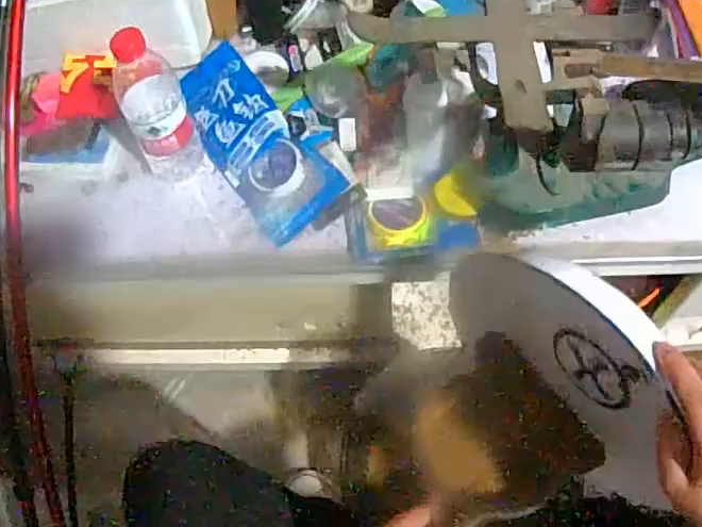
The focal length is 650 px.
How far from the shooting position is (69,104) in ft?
2.364

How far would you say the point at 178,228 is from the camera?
697 mm

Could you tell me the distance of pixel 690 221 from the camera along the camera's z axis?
64.1 centimetres

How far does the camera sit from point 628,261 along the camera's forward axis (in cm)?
65.3

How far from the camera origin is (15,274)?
26.39 inches
